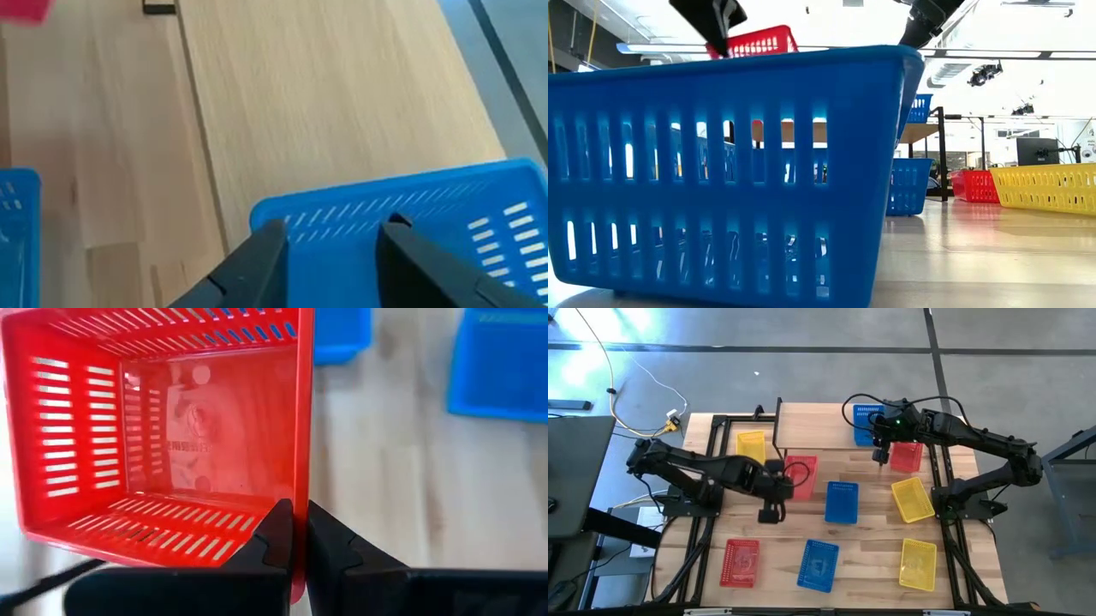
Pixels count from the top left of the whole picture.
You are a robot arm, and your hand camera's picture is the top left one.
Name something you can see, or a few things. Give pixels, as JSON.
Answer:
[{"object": "blue basket", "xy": [424, 220]}]

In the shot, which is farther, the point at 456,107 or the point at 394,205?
the point at 456,107

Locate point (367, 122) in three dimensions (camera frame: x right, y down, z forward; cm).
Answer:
(5.8, -1.9, 28.1)

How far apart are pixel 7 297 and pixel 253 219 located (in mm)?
236

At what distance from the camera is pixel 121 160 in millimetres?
381

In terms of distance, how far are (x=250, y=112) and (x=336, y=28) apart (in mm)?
93

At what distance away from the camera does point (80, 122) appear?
1.260 feet

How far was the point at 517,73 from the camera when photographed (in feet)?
6.223

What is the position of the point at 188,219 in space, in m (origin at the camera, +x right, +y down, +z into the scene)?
(-0.069, 0.054, 0.377)

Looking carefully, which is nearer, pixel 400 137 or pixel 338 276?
pixel 338 276

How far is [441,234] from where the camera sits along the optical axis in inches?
9.94

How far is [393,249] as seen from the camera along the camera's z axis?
8.9 centimetres

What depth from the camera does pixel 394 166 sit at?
0.893ft

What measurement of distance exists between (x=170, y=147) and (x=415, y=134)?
0.210 m

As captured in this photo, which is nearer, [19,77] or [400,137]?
[400,137]

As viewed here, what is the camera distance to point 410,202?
221 millimetres

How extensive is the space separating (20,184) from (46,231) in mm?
53

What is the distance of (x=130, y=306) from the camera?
1.109 feet
